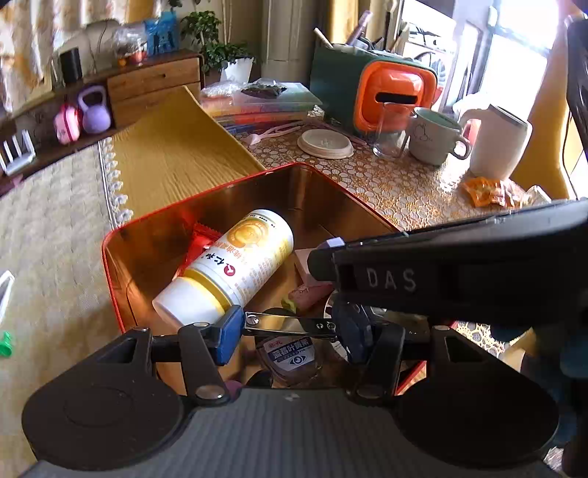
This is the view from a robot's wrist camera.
depth reading for the point at (103,250) (m) = 0.15
closer: the red tin seen at (110,279) or the point at (426,113) = red tin seen at (110,279)
the white-and-yellow bottle seen at (228,272) depth value (m) = 0.16
the nail clipper seen at (290,325) camera depth (m) = 0.15
the point at (150,346) z distance from camera (m) = 0.08
